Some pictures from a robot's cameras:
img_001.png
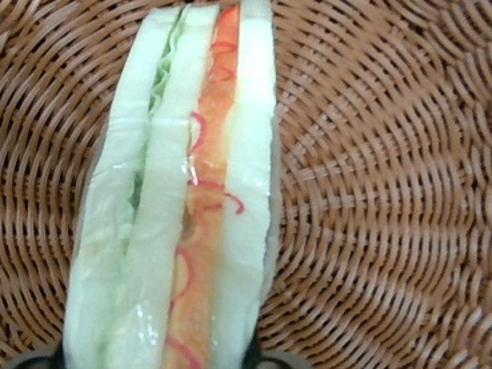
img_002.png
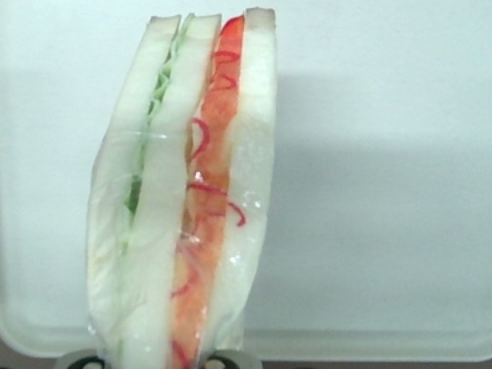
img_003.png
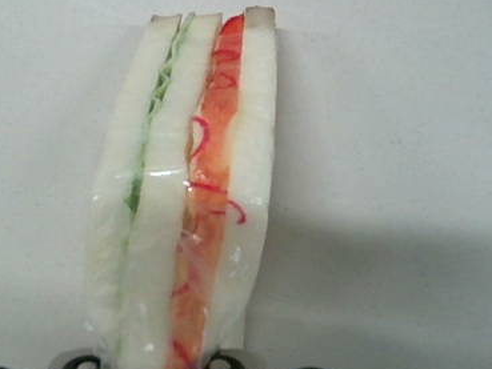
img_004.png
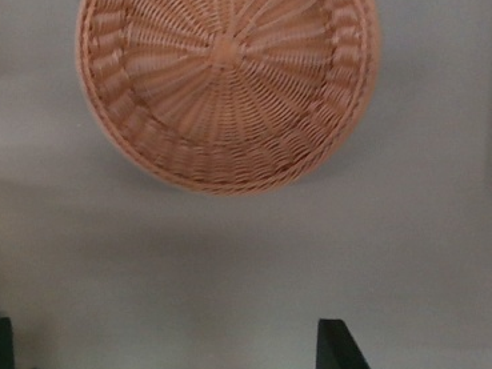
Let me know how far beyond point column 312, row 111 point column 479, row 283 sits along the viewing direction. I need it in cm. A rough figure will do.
10 centimeters

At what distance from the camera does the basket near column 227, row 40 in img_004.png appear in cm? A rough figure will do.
53 centimeters

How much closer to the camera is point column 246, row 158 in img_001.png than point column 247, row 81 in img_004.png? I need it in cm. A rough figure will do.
41 centimeters

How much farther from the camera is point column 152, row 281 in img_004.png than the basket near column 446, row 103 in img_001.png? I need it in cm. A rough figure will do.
45 centimeters

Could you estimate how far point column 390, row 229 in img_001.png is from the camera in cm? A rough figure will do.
23 centimeters

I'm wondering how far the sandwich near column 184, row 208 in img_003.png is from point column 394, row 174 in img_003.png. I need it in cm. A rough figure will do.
11 centimeters

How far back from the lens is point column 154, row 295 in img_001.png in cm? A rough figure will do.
12 centimeters

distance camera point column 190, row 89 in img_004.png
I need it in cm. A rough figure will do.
56 centimeters

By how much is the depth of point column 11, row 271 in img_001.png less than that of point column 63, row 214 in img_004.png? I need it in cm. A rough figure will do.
41 centimeters

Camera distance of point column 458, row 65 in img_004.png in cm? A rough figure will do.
55 centimeters

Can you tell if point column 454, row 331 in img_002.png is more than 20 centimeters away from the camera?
Yes

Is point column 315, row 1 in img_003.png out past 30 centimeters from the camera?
No

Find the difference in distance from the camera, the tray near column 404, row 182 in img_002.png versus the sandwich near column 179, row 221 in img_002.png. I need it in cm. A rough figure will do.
23 centimeters

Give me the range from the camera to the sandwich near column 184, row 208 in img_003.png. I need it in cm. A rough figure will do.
13 centimeters

